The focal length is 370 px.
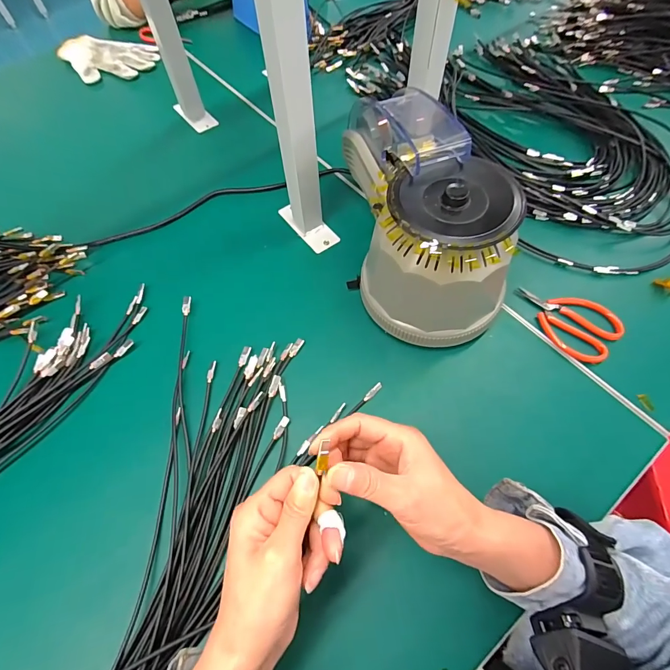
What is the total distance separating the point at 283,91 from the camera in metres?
0.344

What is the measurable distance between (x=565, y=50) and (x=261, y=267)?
0.730m

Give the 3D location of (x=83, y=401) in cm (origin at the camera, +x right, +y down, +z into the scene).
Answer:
(-28.1, 7.4, 41.8)

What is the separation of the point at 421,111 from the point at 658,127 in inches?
16.28

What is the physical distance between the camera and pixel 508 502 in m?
0.318

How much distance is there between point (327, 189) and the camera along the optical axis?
556 mm

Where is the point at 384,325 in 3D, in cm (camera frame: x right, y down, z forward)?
(5.6, -1.1, 42.4)

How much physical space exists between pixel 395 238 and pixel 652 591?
323mm

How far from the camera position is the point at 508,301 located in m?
0.450

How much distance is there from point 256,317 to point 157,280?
14.3 centimetres

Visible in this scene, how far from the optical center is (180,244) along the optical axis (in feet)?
1.670

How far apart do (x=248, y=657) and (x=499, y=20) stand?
43.36 inches

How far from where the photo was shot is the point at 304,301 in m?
0.466

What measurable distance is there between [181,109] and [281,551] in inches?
27.93

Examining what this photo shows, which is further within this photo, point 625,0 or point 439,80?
point 625,0

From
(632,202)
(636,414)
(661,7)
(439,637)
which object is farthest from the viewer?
(661,7)

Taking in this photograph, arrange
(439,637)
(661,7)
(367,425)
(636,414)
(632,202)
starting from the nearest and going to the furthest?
(367,425) < (439,637) < (636,414) < (632,202) < (661,7)

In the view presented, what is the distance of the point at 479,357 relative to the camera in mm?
406

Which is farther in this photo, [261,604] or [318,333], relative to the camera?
[318,333]

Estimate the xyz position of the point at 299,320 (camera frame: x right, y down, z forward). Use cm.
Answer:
(-4.3, -1.8, 45.5)

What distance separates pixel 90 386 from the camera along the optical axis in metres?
0.421

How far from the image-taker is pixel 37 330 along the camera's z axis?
441 mm

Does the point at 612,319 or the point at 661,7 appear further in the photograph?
the point at 661,7
